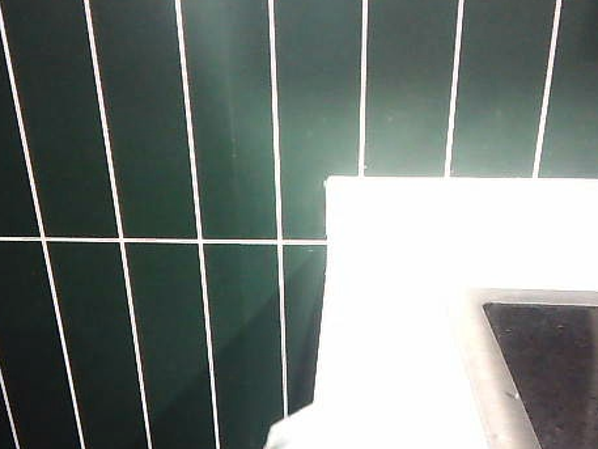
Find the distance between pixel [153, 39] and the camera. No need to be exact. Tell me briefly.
Its depth is about 522 mm.
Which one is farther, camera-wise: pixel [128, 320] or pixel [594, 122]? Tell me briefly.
I'd go with pixel [128, 320].
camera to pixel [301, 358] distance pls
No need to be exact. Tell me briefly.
Somewhere near 607 mm.
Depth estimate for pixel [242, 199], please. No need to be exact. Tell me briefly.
About 561 mm from the camera.
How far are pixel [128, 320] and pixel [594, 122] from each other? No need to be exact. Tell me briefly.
My estimate is 477 mm.
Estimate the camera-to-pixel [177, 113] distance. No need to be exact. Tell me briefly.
541 mm or so.
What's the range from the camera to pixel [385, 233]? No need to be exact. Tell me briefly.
Close to 541 mm.
